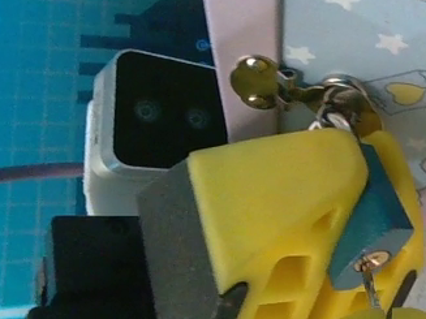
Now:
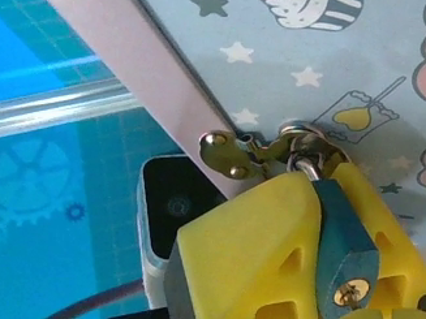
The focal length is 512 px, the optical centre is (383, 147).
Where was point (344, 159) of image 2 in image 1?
moved
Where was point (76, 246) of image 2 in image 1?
out of view
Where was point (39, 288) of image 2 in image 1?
out of view
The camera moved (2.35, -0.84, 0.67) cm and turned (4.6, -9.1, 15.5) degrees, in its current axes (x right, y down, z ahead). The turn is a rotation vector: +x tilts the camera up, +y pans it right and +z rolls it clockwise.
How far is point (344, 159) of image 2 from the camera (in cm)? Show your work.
Match in image 1: it moved, so can't triangulate
Estimated depth ≈ 12.3 cm
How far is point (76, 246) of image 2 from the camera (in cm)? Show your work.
Match in image 1: out of view, so can't triangulate
Estimated depth ≈ 75.5 cm
